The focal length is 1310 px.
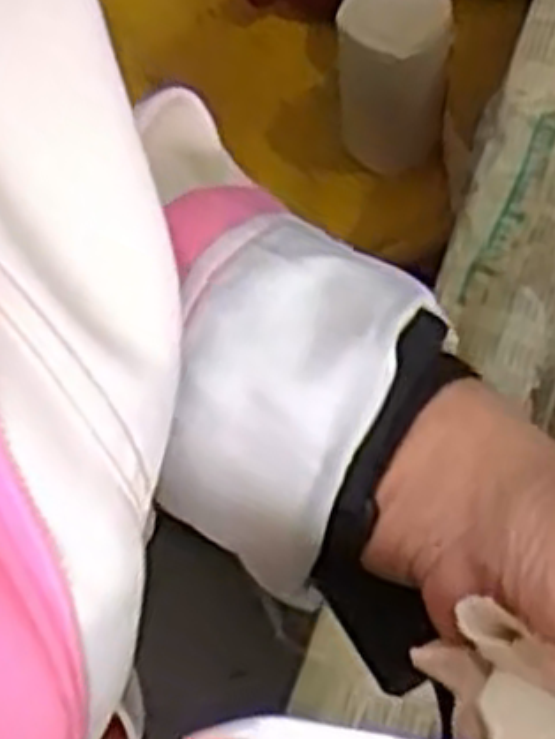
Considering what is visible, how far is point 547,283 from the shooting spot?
624 millimetres

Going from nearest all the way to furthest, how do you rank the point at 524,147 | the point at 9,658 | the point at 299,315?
the point at 9,658
the point at 299,315
the point at 524,147

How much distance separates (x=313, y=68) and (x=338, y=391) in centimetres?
78.3

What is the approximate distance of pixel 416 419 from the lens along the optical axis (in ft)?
1.184

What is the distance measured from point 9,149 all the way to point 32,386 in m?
0.051

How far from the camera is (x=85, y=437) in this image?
0.295 metres

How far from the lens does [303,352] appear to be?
1.188 ft

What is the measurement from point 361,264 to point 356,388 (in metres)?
0.043

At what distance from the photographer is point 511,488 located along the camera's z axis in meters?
0.335

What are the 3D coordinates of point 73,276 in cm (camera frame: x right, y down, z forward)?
(-4.5, -2.1, 28.9)

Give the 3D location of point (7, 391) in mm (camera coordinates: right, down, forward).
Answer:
(-56, 4, 274)

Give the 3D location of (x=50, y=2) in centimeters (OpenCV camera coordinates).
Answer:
(-4.9, -7.8, 27.6)

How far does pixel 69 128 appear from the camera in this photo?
0.934ft

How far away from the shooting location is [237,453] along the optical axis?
14.62 inches

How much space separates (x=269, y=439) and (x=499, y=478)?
0.065 m

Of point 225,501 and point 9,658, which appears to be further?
point 225,501

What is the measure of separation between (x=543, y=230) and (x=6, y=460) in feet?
1.381

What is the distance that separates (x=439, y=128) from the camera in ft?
3.102

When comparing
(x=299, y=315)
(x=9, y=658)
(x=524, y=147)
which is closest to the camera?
(x=9, y=658)

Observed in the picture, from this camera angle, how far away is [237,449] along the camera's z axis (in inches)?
14.63

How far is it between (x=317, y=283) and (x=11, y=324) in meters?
0.114

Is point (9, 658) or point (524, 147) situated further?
point (524, 147)

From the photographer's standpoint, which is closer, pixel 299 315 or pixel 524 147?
pixel 299 315
